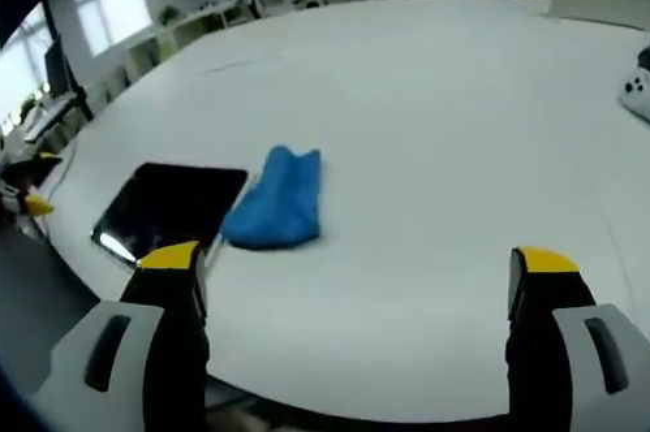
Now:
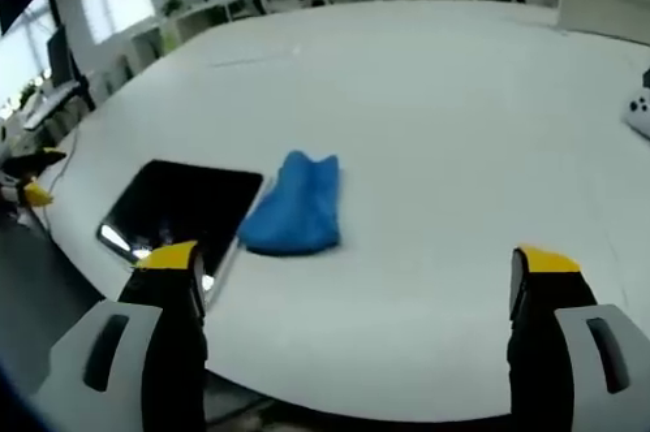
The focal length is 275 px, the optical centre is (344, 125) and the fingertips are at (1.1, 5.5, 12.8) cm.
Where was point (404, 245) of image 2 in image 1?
[388, 237]
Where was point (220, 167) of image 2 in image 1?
[208, 165]
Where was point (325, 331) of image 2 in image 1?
[305, 326]
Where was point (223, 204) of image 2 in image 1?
[209, 202]
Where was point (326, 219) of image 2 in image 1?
[307, 211]
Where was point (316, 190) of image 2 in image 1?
[298, 183]
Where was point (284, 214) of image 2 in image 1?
[266, 208]
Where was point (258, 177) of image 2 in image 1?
[243, 174]
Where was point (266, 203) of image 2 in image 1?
[249, 198]
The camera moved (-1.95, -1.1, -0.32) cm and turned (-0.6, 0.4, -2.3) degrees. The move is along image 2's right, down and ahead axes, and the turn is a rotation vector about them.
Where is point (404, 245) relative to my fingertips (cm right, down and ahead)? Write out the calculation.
Match in image 1: (388, 237)
Lens distortion: too large to triangulate
Depth ≈ 20.9 cm
Right of the camera ≈ 4.9 cm
Down from the camera ≈ 9.9 cm
Offset = (right, down, depth) − fingertips = (4.9, 9.9, 20.9) − (1.1, 5.5, 12.8) = (3.8, 4.4, 8.1) cm
Between the fingers? no
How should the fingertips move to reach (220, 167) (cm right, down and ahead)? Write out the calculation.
Match in image 1: (208, 165)
Lens distortion: too large to triangulate
Depth ≈ 32.4 cm
Right of the camera ≈ -15.9 cm
Down from the camera ≈ 5.3 cm
Offset = (right, down, depth) − fingertips = (-15.9, 5.3, 32.4) − (1.1, 5.5, 12.8) = (-17.0, -0.2, 19.6) cm
Between the fingers? no
